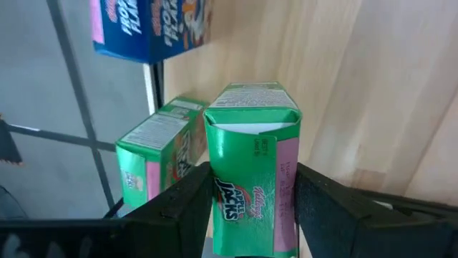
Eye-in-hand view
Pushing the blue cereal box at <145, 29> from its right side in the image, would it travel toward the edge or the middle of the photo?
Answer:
the edge
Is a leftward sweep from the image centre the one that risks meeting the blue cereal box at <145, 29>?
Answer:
yes
